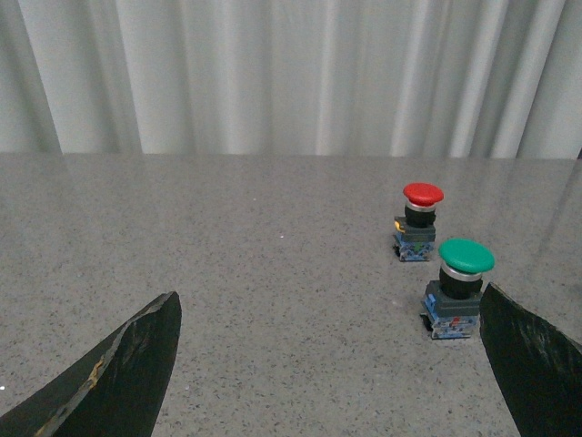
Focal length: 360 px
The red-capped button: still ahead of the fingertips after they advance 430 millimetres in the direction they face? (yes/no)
no
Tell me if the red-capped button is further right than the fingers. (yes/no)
yes
